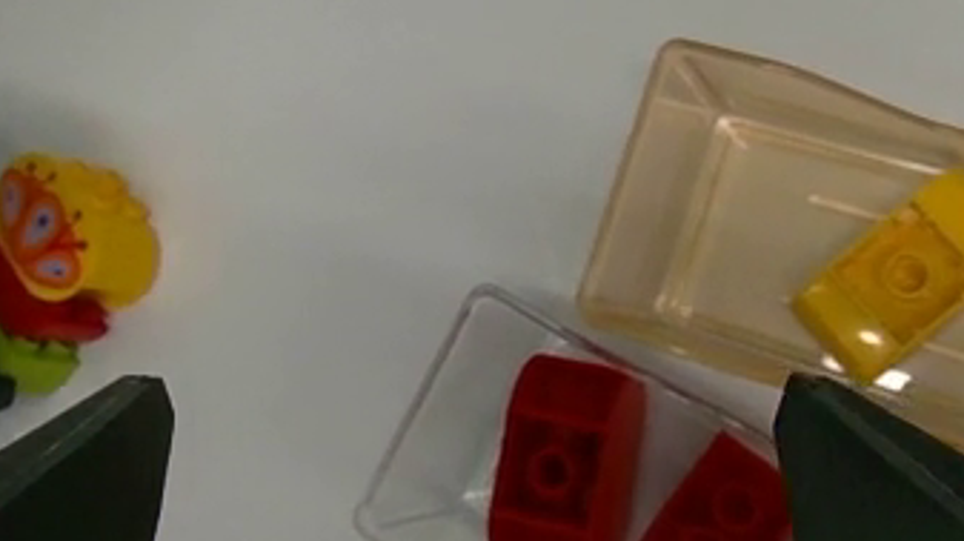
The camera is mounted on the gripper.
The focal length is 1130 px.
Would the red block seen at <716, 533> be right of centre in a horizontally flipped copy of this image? No.
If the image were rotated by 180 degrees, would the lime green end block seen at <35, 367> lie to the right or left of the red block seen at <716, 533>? Right.
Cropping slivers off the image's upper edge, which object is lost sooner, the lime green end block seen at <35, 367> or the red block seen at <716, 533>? The lime green end block.
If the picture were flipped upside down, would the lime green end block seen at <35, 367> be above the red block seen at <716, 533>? No.
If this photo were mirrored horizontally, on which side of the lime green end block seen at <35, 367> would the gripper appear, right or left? Left.
